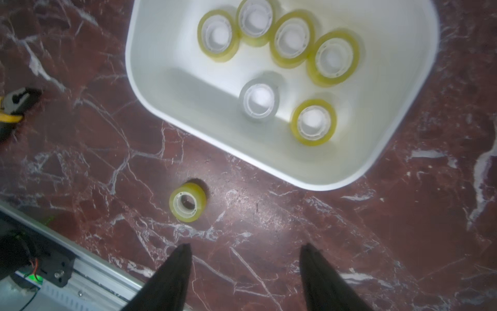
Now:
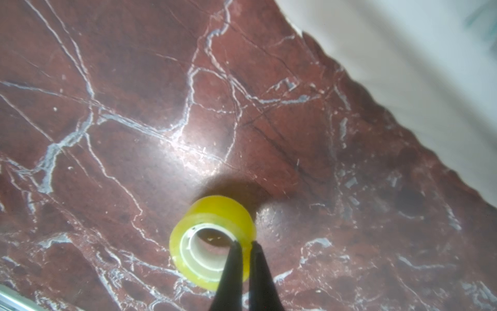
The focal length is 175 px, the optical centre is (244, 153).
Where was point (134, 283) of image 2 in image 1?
[154, 237]
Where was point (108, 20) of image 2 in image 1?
[132, 119]
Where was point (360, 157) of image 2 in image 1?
hidden
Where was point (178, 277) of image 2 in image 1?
[174, 228]
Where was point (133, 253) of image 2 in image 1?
[152, 218]
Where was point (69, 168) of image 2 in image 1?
[121, 179]
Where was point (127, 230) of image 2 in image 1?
[147, 205]
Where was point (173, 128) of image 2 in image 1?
[160, 152]
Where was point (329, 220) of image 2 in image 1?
[232, 179]
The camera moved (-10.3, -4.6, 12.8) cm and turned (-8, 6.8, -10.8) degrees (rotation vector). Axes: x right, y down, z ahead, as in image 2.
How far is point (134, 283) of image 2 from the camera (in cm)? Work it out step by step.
In image 1: (154, 237)
Lens distortion: small, but non-square pixels can throw off triangulation
Depth ≈ 14.5 cm
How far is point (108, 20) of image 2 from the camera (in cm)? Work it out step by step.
In image 1: (132, 119)
Lens distortion: small, but non-square pixels can throw off triangulation
Depth ≈ 8.9 cm
